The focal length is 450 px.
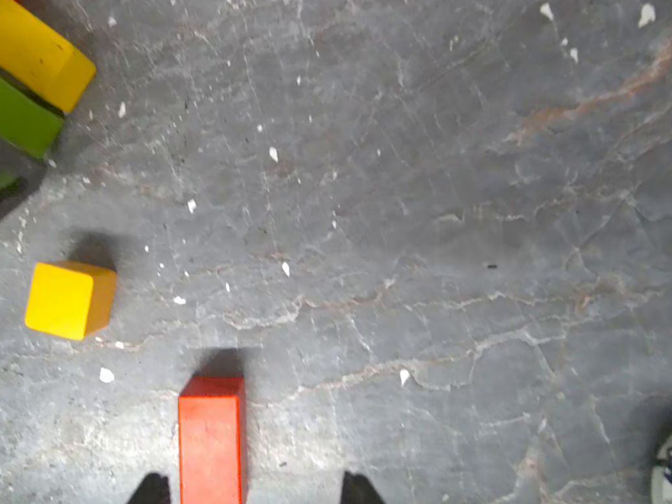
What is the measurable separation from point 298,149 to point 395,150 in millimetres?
50

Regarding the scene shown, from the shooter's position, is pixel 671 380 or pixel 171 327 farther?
pixel 671 380

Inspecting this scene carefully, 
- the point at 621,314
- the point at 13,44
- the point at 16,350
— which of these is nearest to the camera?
the point at 13,44

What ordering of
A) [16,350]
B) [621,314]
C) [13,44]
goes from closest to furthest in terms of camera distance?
[13,44]
[16,350]
[621,314]

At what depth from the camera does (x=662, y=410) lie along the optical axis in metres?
0.254

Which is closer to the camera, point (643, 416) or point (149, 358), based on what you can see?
point (149, 358)

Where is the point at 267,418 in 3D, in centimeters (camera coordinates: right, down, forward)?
(-3.8, 8.2, 23.6)

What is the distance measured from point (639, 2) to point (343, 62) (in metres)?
0.149

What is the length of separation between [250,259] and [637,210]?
0.643 feet

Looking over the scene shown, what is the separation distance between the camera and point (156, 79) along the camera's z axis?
226 mm

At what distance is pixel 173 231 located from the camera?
8.99 inches

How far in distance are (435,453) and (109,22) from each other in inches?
10.76

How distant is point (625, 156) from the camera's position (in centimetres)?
24.9

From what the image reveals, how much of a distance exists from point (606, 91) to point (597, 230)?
0.065 metres

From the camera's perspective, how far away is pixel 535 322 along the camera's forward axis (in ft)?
0.810

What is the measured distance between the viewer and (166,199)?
228 millimetres

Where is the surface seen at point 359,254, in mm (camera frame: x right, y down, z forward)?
(10, 1, 238)

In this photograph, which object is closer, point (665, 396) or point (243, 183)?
point (243, 183)

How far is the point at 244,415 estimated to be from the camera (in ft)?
0.760

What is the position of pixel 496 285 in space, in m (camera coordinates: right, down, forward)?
(0.079, 0.016, 0.245)

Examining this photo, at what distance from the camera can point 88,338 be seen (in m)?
0.226

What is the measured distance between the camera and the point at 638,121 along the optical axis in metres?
0.249

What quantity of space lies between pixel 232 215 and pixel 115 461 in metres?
0.139
